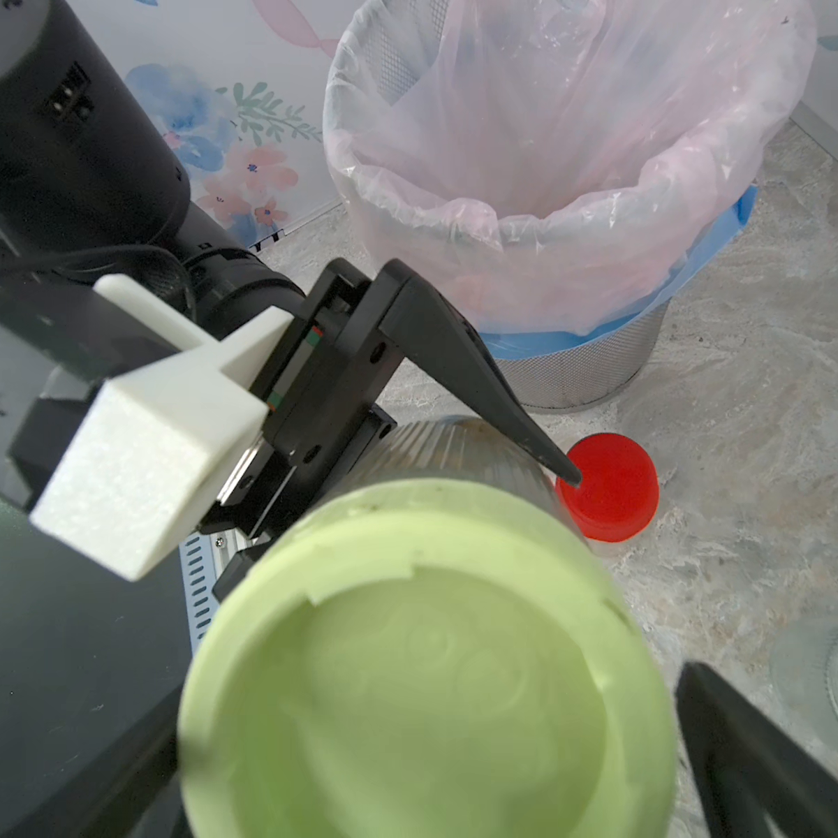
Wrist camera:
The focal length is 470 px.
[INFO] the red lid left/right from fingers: right 10 cm
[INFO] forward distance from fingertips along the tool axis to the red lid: 21 cm
